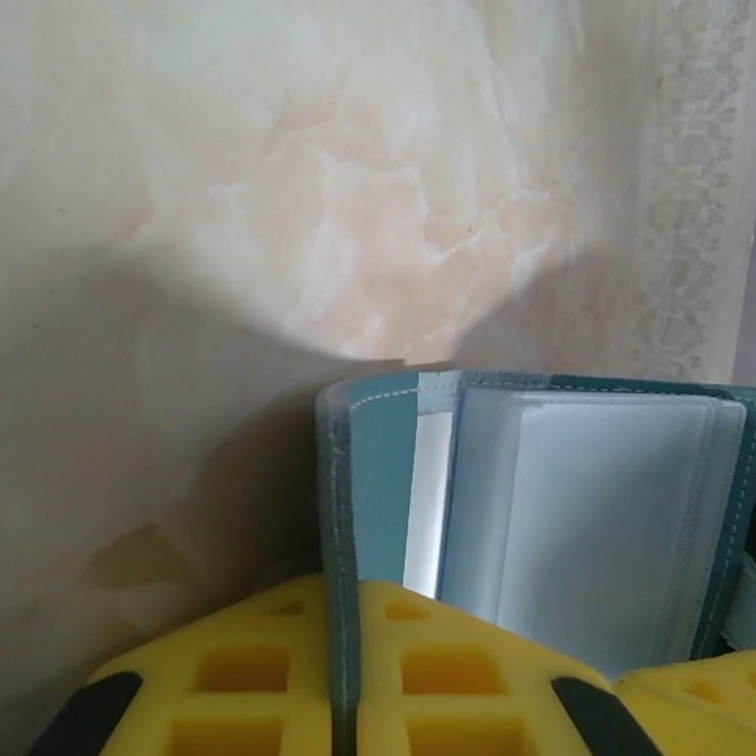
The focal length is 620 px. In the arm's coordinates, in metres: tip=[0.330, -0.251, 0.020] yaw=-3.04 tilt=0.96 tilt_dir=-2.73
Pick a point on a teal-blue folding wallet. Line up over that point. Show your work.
Teal-blue folding wallet: at (604, 504)
Spot straight below the gripper: (307, 593)
Error right in the image ≈ 0.064 m
Error up in the image ≈ 0.000 m
Image right, in the arm's axes = (cos(yaw), sin(yaw)) = (cos(-3.04), sin(-3.04)) = (-0.995, -0.101)
Image up, in the arm's axes = (-sin(yaw), cos(yaw)) = (0.101, -0.995)
Move = error right * image right + error up * image up = 0.064 * (-0.995, -0.101) + 0.000 * (0.101, -0.995) = (-0.064, -0.006) m
New position = tip + move = (0.330, -0.251) + (-0.064, -0.006) = (0.266, -0.257) m
Length of the move = sqrt((-0.064)^2 + (-0.006)^2) = 0.064 m
Lined up before the move (within 0.02 m)? 0.064 >= 0.02, so no
